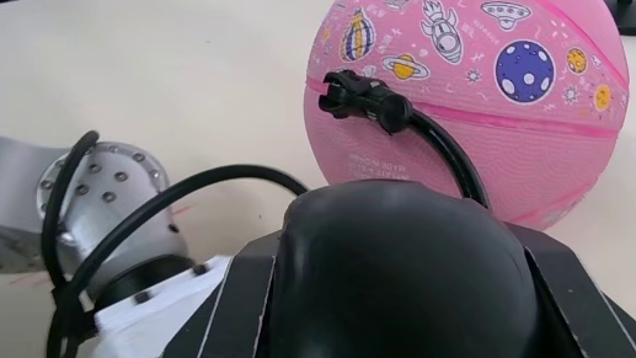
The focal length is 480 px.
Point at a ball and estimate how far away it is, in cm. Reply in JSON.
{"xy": [480, 26], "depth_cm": 20.0}
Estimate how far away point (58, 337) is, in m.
0.19
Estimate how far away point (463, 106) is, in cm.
20.0
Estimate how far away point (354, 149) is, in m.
0.23
